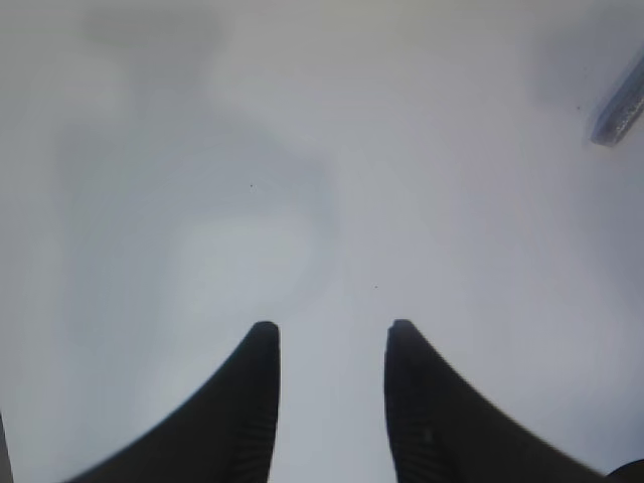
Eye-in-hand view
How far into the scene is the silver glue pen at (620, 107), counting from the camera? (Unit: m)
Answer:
0.312
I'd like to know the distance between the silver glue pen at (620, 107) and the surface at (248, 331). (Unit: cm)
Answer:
28.3
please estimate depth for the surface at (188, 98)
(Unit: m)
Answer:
0.359
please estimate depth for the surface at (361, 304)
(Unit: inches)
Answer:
13.4
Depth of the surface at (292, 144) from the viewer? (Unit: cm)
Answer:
34.7
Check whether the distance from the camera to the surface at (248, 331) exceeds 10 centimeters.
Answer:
Yes.
